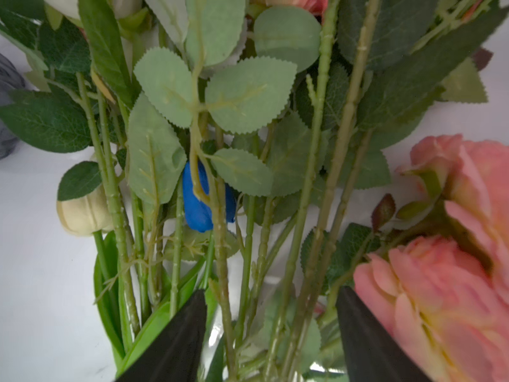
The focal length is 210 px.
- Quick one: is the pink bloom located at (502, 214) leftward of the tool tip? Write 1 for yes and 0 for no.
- 0
